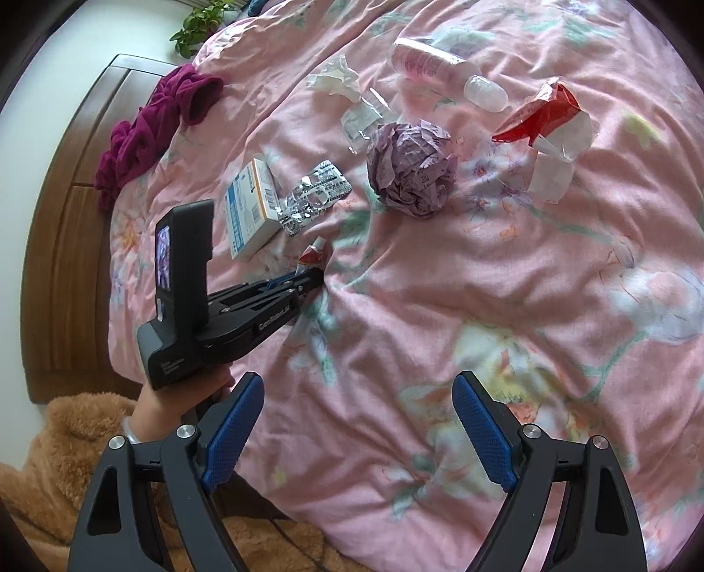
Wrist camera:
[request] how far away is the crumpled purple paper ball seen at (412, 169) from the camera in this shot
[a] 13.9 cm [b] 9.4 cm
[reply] [a] 13.9 cm
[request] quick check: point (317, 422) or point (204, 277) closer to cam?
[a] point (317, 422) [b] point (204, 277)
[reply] [b] point (204, 277)
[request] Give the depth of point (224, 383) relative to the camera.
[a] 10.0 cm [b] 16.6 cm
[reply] [b] 16.6 cm
